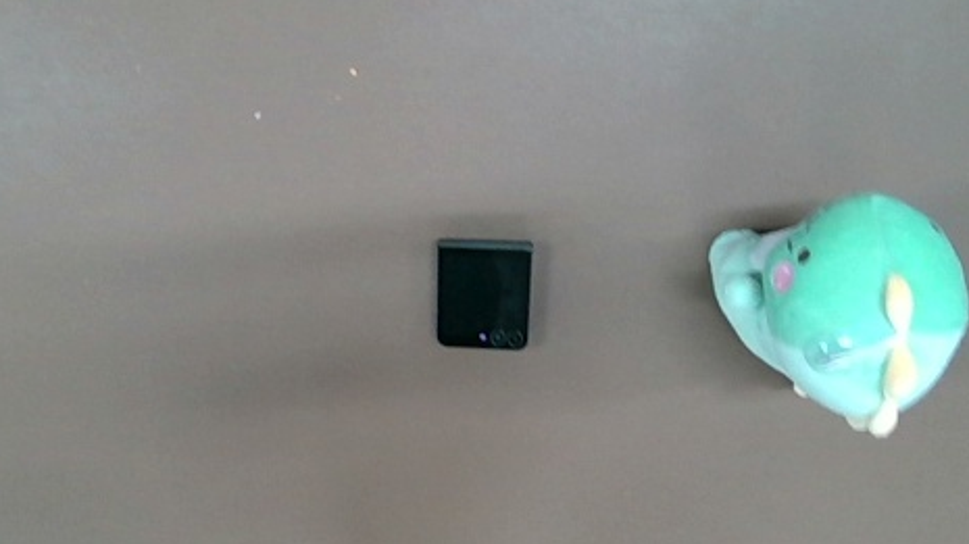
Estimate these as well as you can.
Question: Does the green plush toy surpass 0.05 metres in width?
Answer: yep

